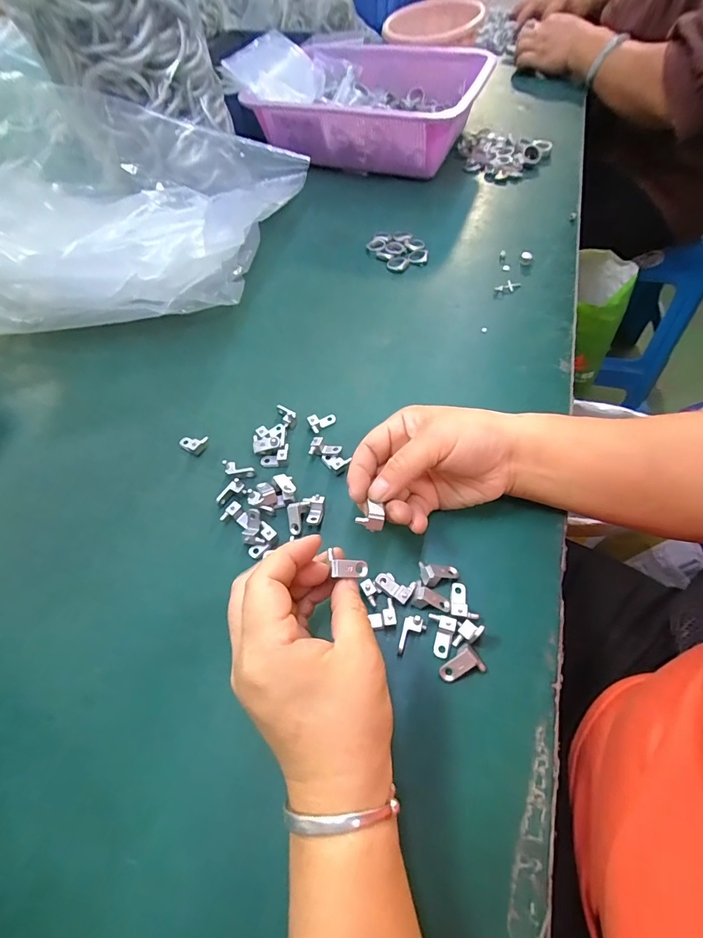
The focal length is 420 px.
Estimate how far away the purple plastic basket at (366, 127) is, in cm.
59.2
